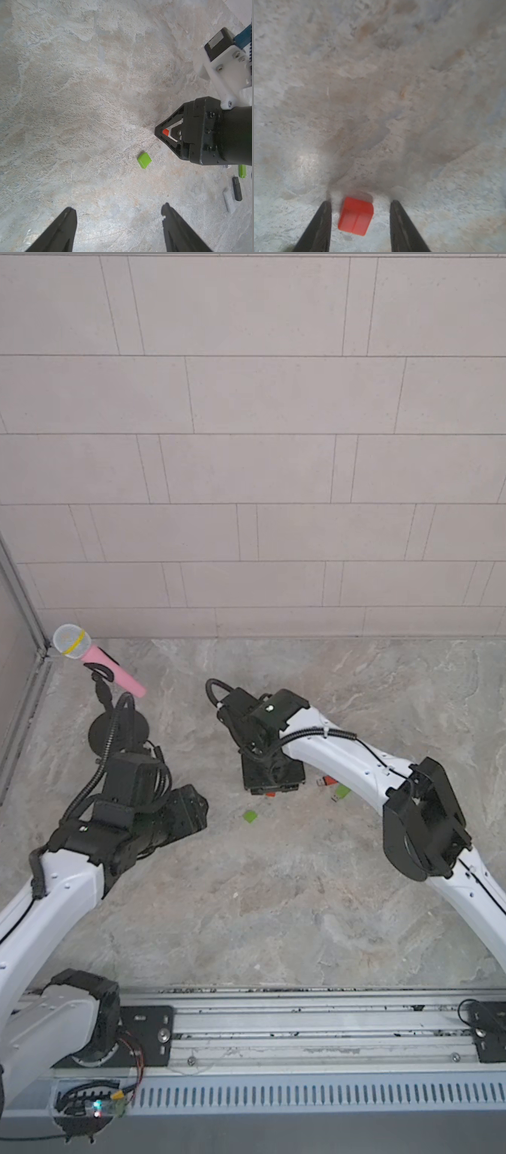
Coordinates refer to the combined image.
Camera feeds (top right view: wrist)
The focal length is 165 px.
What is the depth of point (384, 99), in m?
0.079
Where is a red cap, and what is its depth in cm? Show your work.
Location: (355, 215)
Endpoints: (340, 211), (371, 220)
Span in the image = sqrt((371 - 340)^2 + (220 - 211)^2) = 32 px
Real span: about 1.8 cm
Distance from the camera = focal length * real span / span in the image = 165 * 1.8 / 32 = 9.3 cm
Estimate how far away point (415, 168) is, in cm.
9.0
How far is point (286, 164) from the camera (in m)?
0.091
